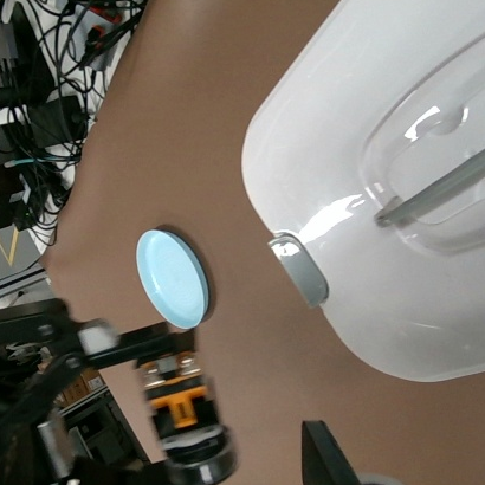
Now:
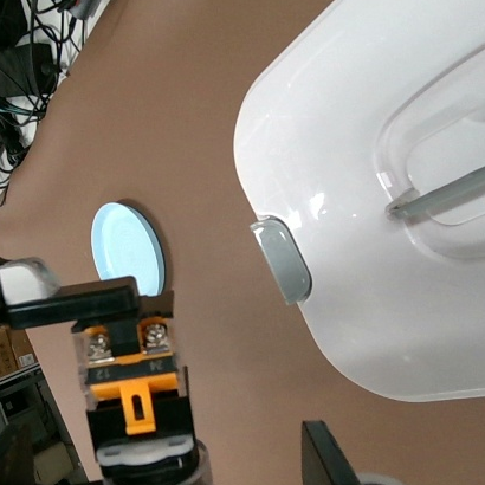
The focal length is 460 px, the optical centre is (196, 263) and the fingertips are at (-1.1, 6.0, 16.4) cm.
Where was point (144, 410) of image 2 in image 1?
[185, 412]
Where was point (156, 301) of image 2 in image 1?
[185, 338]
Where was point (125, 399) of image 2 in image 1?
[173, 406]
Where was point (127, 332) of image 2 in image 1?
[168, 364]
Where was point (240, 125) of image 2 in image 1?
[246, 157]
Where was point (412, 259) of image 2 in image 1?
[408, 257]
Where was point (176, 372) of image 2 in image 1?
[203, 385]
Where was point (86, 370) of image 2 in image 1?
[146, 391]
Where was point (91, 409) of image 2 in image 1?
[153, 415]
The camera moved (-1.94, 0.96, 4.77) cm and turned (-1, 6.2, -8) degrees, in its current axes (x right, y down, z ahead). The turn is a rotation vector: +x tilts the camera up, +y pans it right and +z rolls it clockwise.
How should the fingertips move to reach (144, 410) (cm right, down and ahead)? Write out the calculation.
Same point in image 1: (185, 412)
Lens distortion: small
Corrected for the turn = (185, 412) rotated by (1, -6.2, 8) degrees = (115, 398)
Disparity in x = 115 - 144 = -29 px
Pixels from centre = 115 - 196 = -81 px
Depth = (focal length * move right - pixels from centre * move ahead) / disparity = (460 * (-1.94) - (-81) * 4.77) / (-29) = (-892.4 - (-386.37)) / (-29) = -506.03 / (-29) = 17.4 cm
Right of the camera = (x - centre x) * depth / focal length = (144 - 196) * 17.4 / 460 = -2.0 cm
Down from the camera = (y - centre y) * depth / focal length = (410 - 263) * 17.4 / 460 = 5.6 cm
From the fingertips = (right, down, depth) - fingertips = (-2.0, 5.6, 17.4) - (-1.1, 6.0, 16.4) = (-0.9, -0.4, 1.0) cm
Would the fingertips close on that exact spot? maybe
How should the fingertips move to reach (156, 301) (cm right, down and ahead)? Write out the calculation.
Same point in image 1: (185, 338)
Lens distortion: small
Corrected for the turn = (185, 338) rotated by (1, -6.2, 8) degrees = (125, 325)
Disparity in x = 125 - 156 = -31 px
Pixels from centre = 125 - 196 = -71 px
Depth = (focal length * move right - pixels from centre * move ahead) / disparity = (460 * (-1.94) - (-71) * 4.77) / (-31) = (-892.4 - (-338.67)) / (-31) = -553.73 / (-31) = 17.9 cm
Right of the camera = (x - centre x) * depth / focal length = (156 - 196) * 17.9 / 460 = -1.6 cm
Down from the camera = (y - centre y) * depth / focal length = (301 - 263) * 17.9 / 460 = 1.5 cm
From the fingertips = (right, down, depth) - fingertips = (-1.6, 1.5, 17.9) - (-1.1, 6.0, 16.4) = (-0.5, -4.5, 1.5) cm
Would the fingertips close on that exact spot? no
